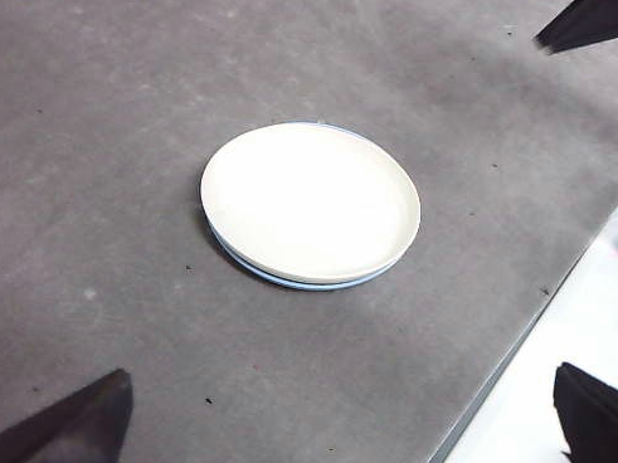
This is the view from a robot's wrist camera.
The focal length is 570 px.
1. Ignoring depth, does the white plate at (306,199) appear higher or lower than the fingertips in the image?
higher
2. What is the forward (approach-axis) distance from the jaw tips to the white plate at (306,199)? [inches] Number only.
16.8
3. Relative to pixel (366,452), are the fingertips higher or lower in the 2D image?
higher
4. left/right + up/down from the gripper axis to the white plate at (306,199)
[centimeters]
left 3.9 and down 8.1
